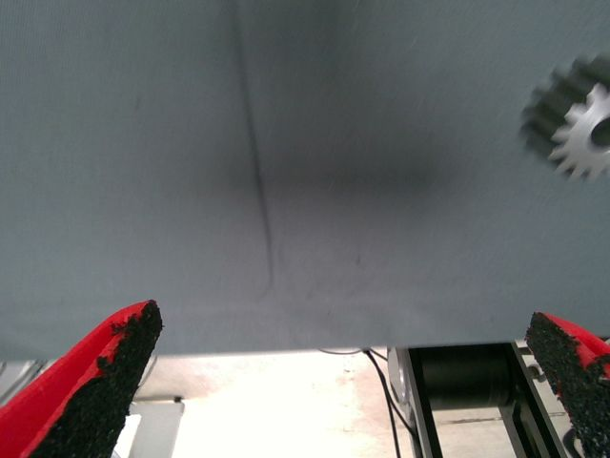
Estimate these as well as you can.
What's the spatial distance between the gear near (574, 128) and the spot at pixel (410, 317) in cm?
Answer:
13.9 cm
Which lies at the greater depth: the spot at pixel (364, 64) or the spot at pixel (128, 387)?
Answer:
The spot at pixel (364, 64)
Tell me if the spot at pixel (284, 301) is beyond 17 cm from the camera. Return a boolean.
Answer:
True
